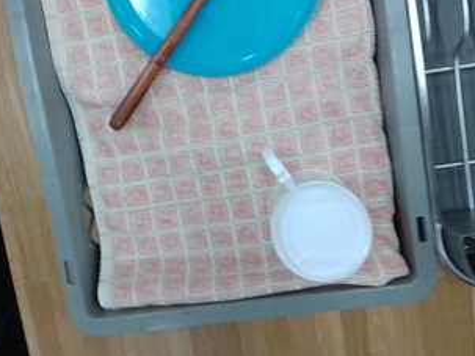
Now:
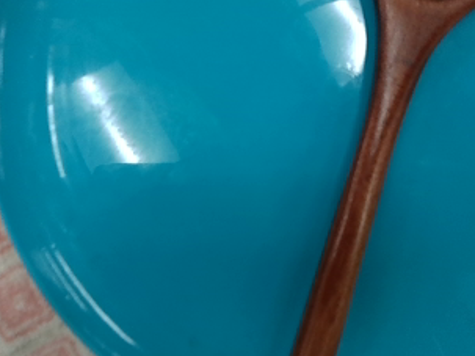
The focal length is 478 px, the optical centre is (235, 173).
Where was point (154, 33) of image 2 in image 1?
out of view
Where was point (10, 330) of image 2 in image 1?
[85, 5]
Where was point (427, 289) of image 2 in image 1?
[219, 31]
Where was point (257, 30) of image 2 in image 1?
out of view
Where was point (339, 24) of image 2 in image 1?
out of view
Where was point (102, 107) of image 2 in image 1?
out of view
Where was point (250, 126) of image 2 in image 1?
out of view
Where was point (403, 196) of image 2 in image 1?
out of view
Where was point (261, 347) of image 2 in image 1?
[164, 33]
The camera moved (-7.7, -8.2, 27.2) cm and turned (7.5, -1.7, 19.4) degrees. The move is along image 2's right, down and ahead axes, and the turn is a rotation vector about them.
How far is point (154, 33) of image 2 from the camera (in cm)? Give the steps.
In image 1: out of view, so can't triangulate
Depth ≈ 12.1 cm
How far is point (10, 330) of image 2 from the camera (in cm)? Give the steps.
In image 1: (85, 5)
Lens distortion: small
Corrected for the turn = (85, 5) rotated by (-7.5, 1.7, -19.4) degrees = (69, 127)
Disparity in y = 127 - 330 = -203 px
Pixels from centre = 127 - 173 = -46 px
Depth = (focal length × move down - pixels from centre × move ahead) / disparity = (478 × (-8.2) - (-46) × 27.2) / (-203) = (-3919.6 - (-1251.2)) / (-203) = -2668.4 / (-203) = 13.1 cm
